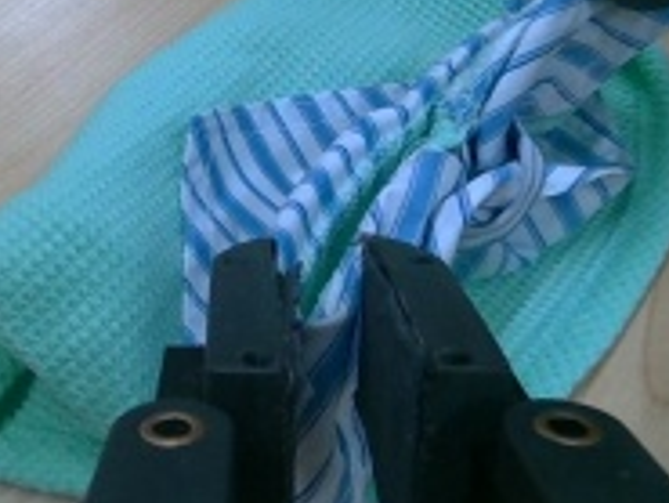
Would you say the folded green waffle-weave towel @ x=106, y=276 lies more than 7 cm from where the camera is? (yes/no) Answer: Yes
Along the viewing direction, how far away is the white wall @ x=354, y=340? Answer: I can't see the white wall here.
